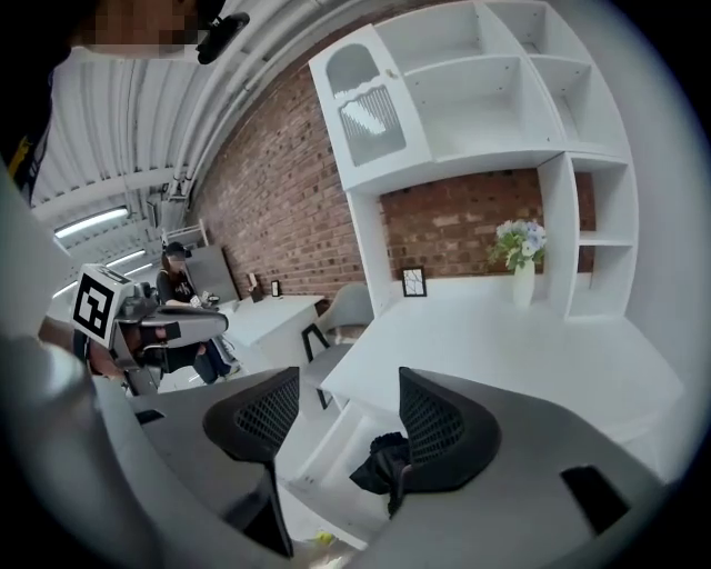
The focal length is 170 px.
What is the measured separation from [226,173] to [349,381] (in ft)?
6.965

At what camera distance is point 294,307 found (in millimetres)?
1108

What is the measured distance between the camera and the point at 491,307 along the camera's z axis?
0.530 meters

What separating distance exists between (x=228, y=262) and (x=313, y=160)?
1819 millimetres

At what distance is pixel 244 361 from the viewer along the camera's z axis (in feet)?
4.137

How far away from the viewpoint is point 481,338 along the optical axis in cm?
41.3

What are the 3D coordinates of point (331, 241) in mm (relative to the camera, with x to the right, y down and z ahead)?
(-135, -272, 1019)

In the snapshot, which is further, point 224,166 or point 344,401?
point 224,166

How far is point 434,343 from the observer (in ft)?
1.500

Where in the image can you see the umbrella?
[383,466]

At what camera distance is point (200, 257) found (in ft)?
5.013

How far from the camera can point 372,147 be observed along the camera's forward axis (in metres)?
0.430

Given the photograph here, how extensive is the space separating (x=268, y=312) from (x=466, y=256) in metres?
1.247

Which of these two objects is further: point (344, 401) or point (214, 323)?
point (344, 401)

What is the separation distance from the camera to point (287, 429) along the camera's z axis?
7.3cm

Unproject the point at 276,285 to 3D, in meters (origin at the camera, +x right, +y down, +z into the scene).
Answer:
(-0.703, -0.003, 1.451)

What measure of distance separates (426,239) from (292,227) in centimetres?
89.0

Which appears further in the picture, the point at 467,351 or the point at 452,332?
the point at 452,332
